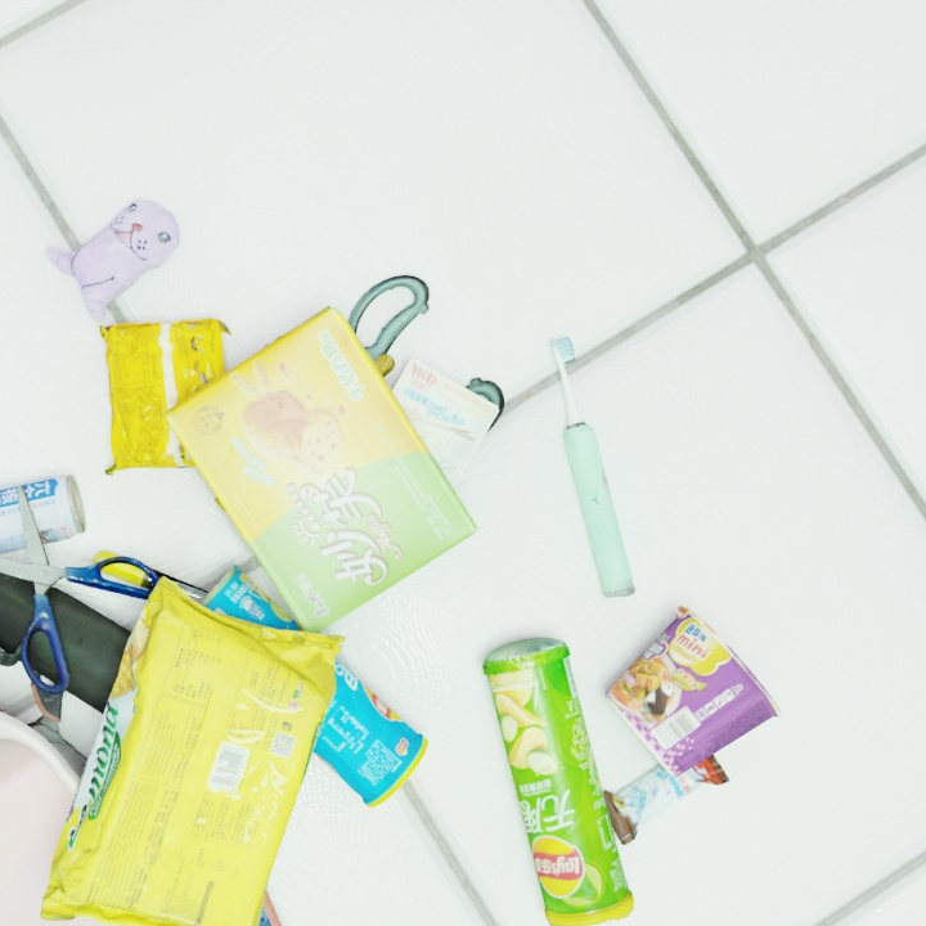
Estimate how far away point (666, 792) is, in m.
0.953
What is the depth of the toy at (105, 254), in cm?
99.0
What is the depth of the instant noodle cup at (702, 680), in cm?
93.9
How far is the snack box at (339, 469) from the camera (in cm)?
92.3
